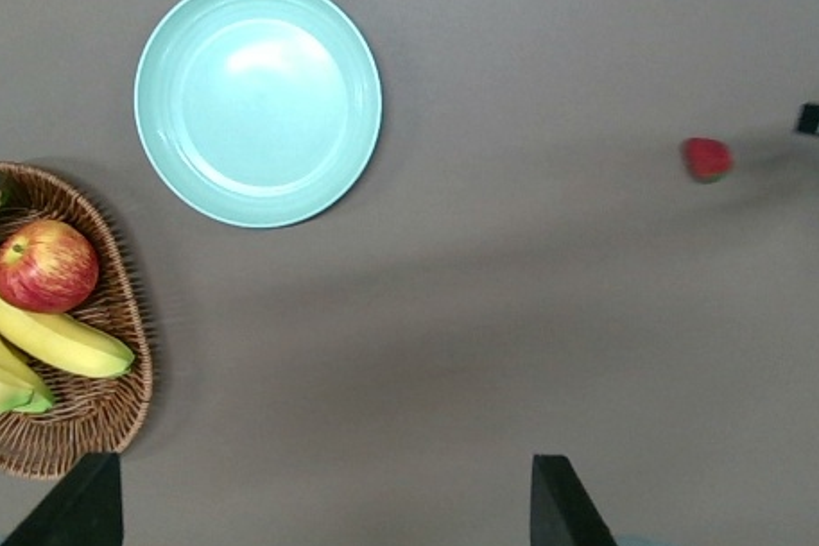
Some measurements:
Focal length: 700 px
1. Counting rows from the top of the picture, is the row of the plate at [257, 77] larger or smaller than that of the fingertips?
smaller
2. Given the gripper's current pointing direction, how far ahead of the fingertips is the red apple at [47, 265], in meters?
around 0.365 meters
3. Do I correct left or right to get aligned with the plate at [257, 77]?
left
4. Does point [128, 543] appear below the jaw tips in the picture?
yes
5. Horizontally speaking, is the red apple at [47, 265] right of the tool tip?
no
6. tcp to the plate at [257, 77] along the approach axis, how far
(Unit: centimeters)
around 41.4 centimeters
